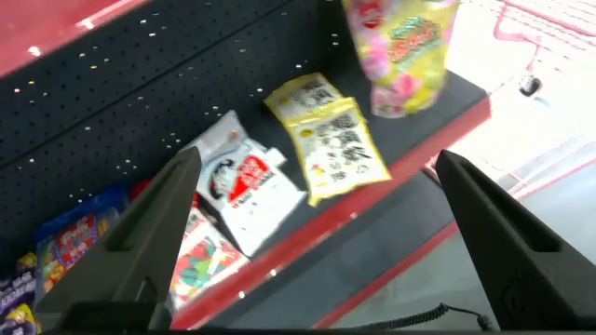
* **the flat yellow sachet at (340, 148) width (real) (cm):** 13
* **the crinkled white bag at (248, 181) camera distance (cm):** 51
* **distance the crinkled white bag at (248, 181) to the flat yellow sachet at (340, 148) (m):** 0.16
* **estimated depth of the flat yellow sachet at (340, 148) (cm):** 52
